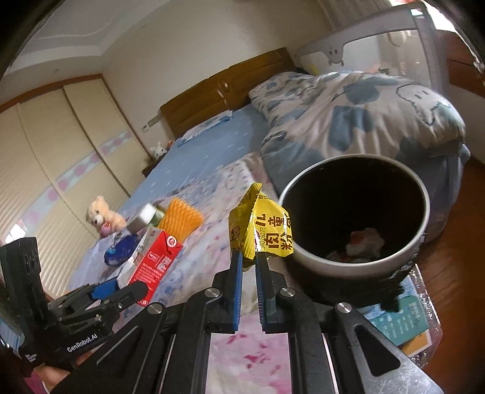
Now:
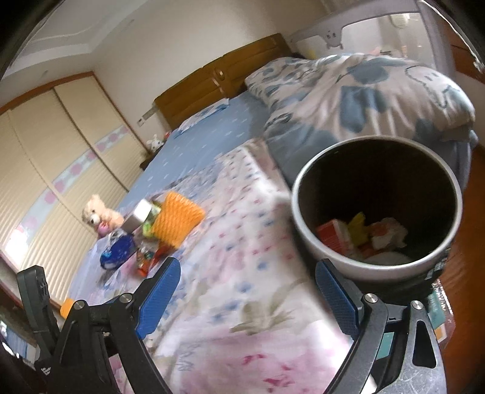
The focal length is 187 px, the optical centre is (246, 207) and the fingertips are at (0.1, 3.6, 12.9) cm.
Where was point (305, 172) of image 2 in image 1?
[291, 186]
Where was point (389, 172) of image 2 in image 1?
[370, 187]
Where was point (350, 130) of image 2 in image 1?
[336, 149]
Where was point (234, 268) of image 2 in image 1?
[226, 265]
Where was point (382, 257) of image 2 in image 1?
[353, 261]
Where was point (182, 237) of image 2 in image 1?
[182, 238]
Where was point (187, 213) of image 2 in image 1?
[188, 218]
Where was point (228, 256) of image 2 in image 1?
[222, 255]
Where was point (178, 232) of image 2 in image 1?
[179, 234]
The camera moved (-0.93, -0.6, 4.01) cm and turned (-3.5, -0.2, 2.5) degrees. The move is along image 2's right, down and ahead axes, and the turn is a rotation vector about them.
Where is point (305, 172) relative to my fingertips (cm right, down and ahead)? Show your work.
Match in image 1: (291, 186)
Lens distortion: too large to triangulate
Depth ~ 22.6 cm
Right of the camera ~ 7.4 cm
Down from the camera ~ -4.5 cm
Offset = (right, down, depth) - fingertips = (7.4, -4.5, 22.6) - (0.1, 3.6, 12.9) = (7.3, -8.1, 9.7) cm
Between the fingers? no
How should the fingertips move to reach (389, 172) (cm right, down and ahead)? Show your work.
Match in image 1: (370, 187)
Lens distortion: too large to triangulate
Depth ~ 21.1 cm
Right of the camera ~ 20.9 cm
Down from the camera ~ -5.2 cm
Offset = (right, down, depth) - fingertips = (20.9, -5.2, 21.1) - (0.1, 3.6, 12.9) = (20.8, -8.8, 8.2) cm
Between the fingers? no
